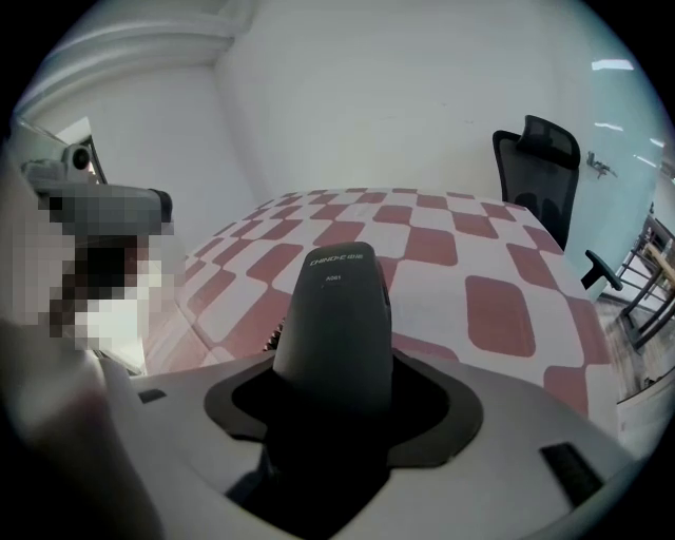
Q1. Could you estimate how far point (314, 165) is from the camera? A rough figure will do. Use a full sentence.
A1. Point (314, 165) has a depth from the camera of 95 cm.

Q2. Could you estimate how far point (333, 252) is from the camera? A rough figure will do. Use a full sentence.
A2. Point (333, 252) has a depth from the camera of 11 cm.

Q3. Could you estimate how far point (426, 316) is from the camera? A rough figure will do. Use a full sentence.
A3. Point (426, 316) has a depth from the camera of 12 cm.

Q4. Could you estimate how far point (410, 201) is from the camera? A rough figure will do. Use a full sentence.
A4. Point (410, 201) has a depth from the camera of 31 cm.

Q5. Could you estimate how far point (338, 195) is from the camera? A rough figure will do. Use a full sentence.
A5. Point (338, 195) has a depth from the camera of 42 cm.

Q6. Could you estimate how far point (214, 147) is from the camera? A rough figure will do. Use a full sentence.
A6. Point (214, 147) has a depth from the camera of 87 cm.

